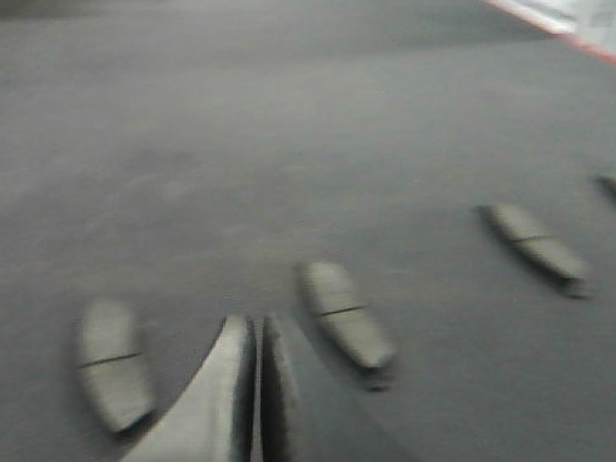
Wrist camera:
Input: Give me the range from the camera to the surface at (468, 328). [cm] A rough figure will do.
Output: 45 centimeters.
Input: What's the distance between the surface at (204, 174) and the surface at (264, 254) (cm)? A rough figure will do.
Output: 12 centimeters.
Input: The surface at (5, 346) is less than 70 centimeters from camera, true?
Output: Yes.
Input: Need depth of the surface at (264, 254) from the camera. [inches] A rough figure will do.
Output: 19 inches.
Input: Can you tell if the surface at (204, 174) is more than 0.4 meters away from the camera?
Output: Yes.
